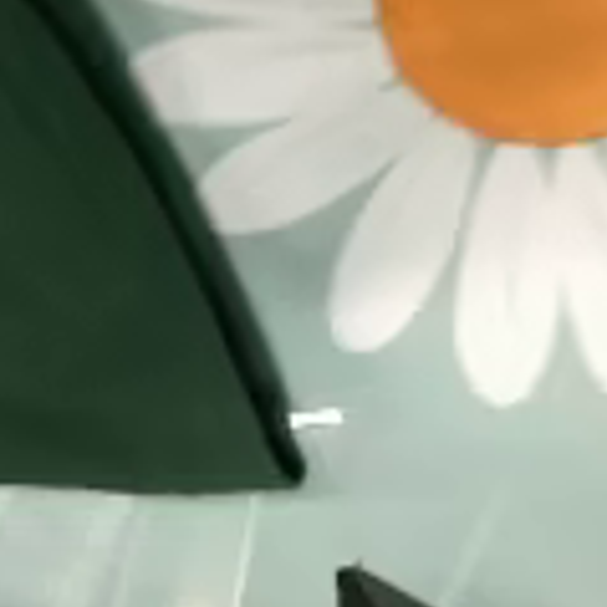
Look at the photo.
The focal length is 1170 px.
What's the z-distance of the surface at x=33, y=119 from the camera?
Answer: 18.8 cm
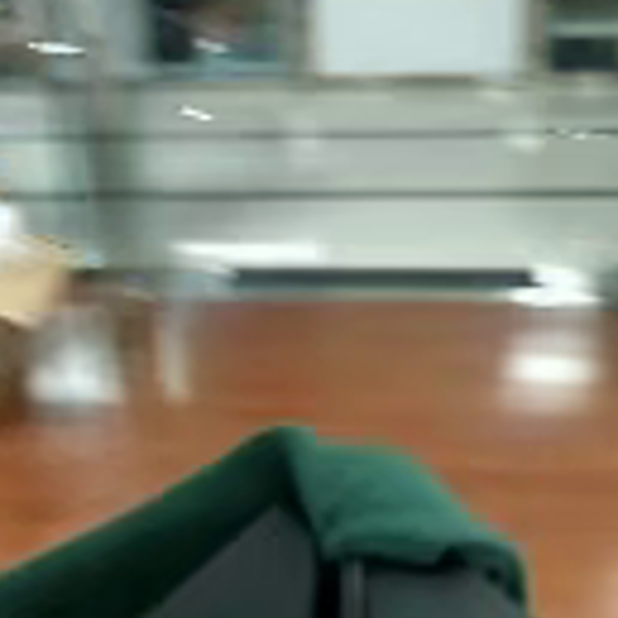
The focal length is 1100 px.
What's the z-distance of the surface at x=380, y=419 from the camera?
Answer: 125.8 cm
